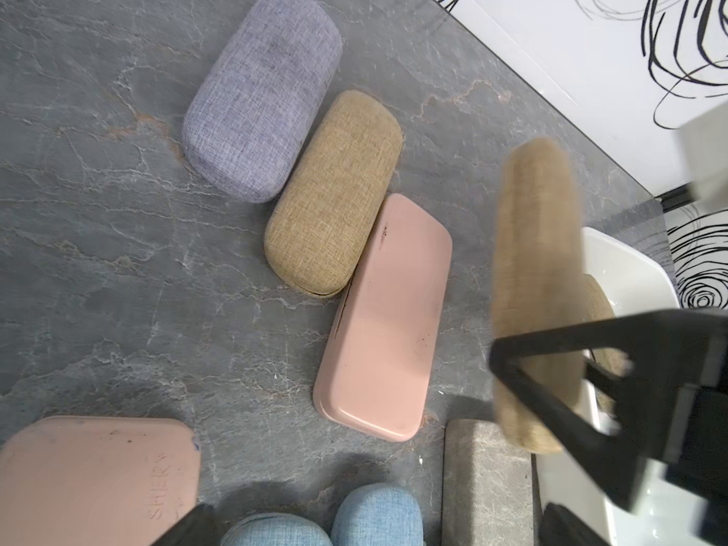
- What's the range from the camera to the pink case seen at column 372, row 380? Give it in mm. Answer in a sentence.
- Along the camera's viewing axis, the pink case seen at column 372, row 380 is 217 mm out.
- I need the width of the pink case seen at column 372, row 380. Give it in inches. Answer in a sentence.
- The estimated width of the pink case seen at column 372, row 380 is 2.8 in.
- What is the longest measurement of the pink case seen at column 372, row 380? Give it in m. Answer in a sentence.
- A ruler laid along the pink case seen at column 372, row 380 would read about 0.161 m.
